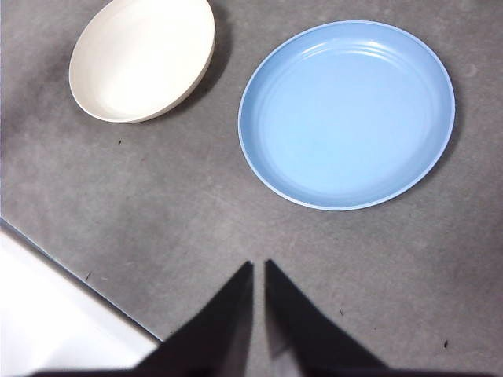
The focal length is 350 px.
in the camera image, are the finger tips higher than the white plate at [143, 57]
nope
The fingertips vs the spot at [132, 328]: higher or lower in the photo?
higher
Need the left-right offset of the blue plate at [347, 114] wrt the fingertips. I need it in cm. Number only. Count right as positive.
+9.0
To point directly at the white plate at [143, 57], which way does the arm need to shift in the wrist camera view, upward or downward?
up
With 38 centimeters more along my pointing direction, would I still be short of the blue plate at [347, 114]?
nope
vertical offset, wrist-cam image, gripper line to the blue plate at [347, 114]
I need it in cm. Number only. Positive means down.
-1.2
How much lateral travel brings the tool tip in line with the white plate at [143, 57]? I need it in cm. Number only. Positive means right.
-14.5
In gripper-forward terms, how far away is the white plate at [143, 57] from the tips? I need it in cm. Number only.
37.7
